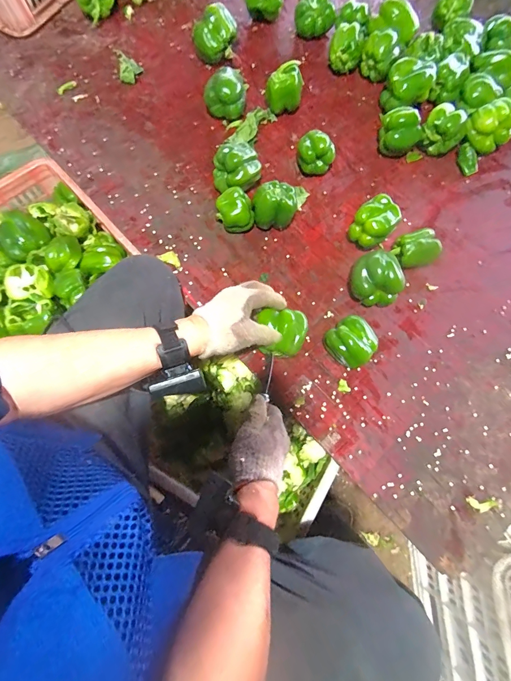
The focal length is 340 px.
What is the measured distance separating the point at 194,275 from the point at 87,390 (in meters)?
0.276

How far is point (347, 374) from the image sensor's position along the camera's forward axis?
524 millimetres

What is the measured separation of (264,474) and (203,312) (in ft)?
0.707

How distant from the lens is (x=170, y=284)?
510 millimetres

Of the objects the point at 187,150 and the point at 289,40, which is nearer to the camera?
the point at 187,150

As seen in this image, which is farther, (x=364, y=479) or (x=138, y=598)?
(x=364, y=479)

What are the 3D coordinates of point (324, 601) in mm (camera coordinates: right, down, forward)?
(74, 280, 362)

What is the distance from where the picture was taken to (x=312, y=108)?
0.674 m

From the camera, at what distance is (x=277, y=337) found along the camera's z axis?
46.6 centimetres

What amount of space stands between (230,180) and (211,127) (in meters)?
0.181

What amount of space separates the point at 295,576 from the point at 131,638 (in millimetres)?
206

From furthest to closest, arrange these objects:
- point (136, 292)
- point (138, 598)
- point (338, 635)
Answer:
1. point (136, 292)
2. point (338, 635)
3. point (138, 598)

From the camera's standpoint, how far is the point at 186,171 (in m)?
0.635

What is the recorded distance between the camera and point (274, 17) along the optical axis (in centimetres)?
71.4

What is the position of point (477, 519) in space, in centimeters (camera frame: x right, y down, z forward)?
(30.1, 24.3, 45.8)

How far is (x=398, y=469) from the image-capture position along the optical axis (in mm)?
482

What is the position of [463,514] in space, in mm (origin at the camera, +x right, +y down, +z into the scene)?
(284, 238, 460)

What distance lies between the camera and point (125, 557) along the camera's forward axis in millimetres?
270

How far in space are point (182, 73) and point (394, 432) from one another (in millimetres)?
815

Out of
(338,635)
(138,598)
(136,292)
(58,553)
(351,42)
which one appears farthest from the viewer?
(351,42)

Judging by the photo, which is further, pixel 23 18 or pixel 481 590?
pixel 23 18

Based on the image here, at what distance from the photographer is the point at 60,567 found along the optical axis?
0.227 m

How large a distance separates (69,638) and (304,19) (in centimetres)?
99.8
